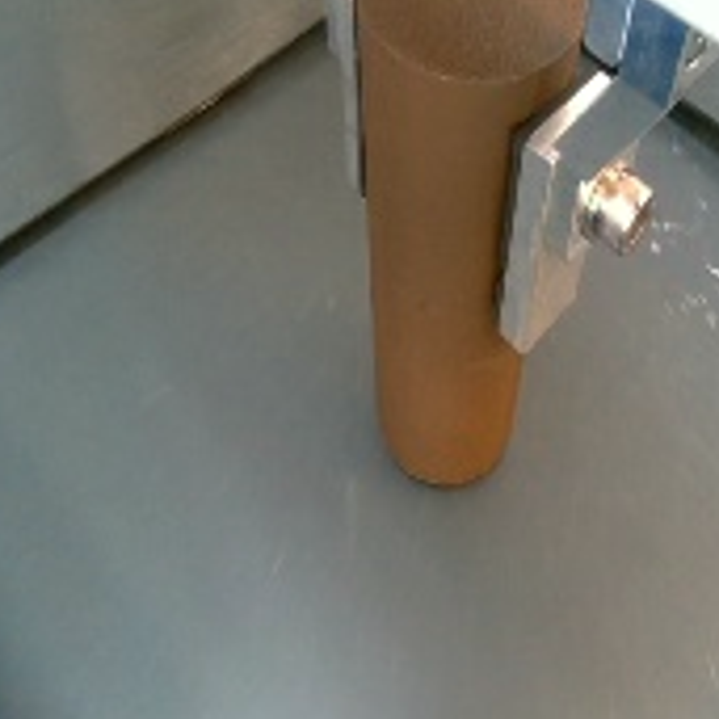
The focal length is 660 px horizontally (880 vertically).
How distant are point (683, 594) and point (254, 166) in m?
0.18

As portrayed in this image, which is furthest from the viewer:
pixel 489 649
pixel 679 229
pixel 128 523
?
pixel 679 229

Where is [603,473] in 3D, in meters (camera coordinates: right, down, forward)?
(0.070, 0.025, 0.185)

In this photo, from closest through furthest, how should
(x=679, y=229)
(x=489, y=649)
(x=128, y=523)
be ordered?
(x=489, y=649) → (x=128, y=523) → (x=679, y=229)

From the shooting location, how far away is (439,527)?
181 millimetres

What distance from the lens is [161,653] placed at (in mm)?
170

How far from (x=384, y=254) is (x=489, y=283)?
24 millimetres

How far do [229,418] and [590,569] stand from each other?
0.357 feet

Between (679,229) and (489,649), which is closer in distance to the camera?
(489,649)

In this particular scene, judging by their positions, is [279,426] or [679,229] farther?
[679,229]

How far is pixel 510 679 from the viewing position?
16.1 cm

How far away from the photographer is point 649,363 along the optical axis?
201 mm

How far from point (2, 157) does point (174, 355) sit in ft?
0.26

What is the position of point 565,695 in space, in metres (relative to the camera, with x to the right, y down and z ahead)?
(0.051, 0.062, 0.158)

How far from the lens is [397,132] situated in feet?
0.40

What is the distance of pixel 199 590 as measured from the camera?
0.18 metres

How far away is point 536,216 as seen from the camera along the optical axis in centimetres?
11.4

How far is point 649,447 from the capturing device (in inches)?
7.38

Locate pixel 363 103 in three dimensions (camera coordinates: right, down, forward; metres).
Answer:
(0.001, -0.039, 0.133)

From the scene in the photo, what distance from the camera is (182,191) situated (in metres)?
0.25

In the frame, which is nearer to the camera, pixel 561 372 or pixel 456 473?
pixel 456 473

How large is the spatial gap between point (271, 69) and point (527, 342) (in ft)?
0.60

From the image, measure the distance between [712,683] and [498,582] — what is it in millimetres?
56
